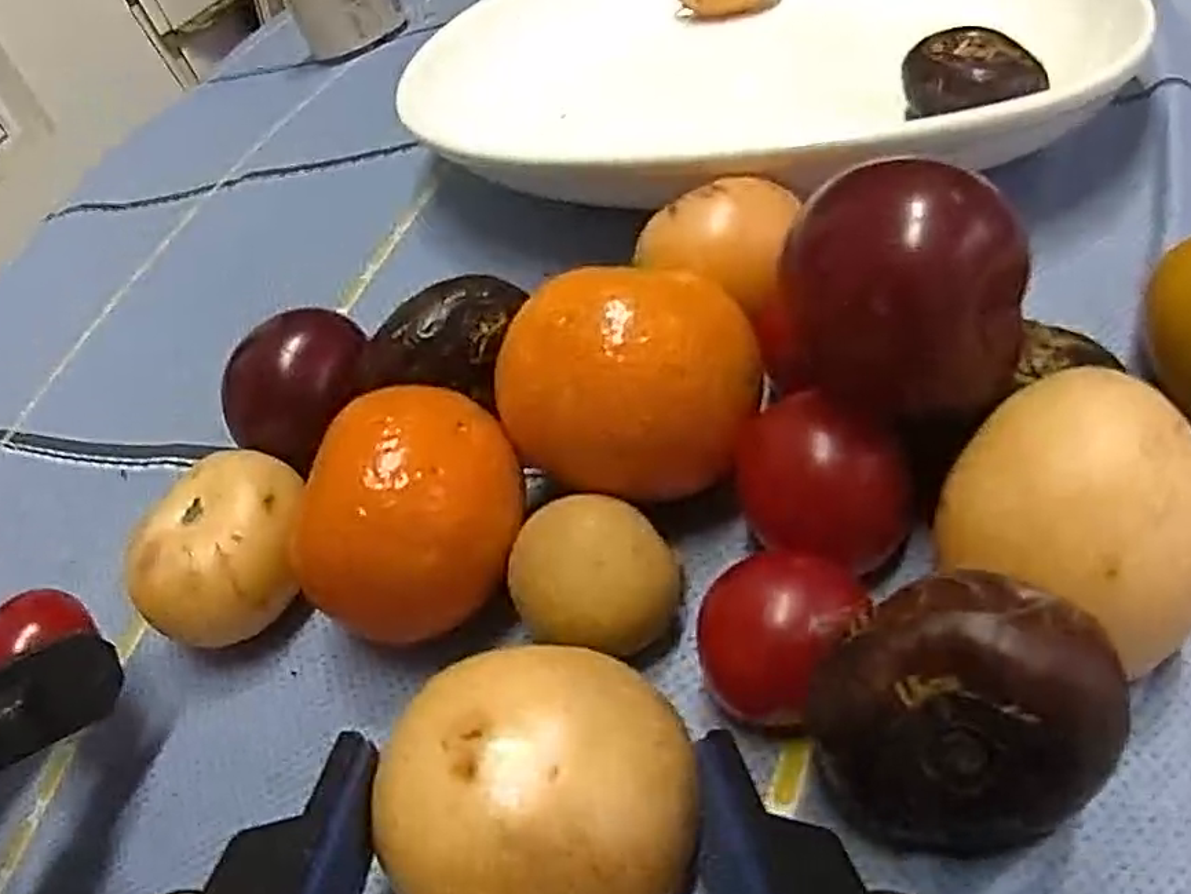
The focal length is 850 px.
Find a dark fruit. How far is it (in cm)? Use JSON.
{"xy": [968, 718], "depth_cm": 8.4}
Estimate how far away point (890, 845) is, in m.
0.11
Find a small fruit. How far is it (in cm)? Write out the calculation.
Pixel: (594, 575)
Endpoints: (509, 556), (681, 590)
Size in pixels = sqrt((681 - 509)^2 + (590 - 556)^2) = 175 px
True size: about 2.9 cm
Distance = focal length * true size / size in pixels = 850 * 2.9 / 175 = 14.1 cm
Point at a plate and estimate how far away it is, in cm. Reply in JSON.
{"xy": [578, 83], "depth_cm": 28.7}
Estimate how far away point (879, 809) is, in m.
0.10
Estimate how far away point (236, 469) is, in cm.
17.1
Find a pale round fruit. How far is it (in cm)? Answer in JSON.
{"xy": [540, 773], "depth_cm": 9.8}
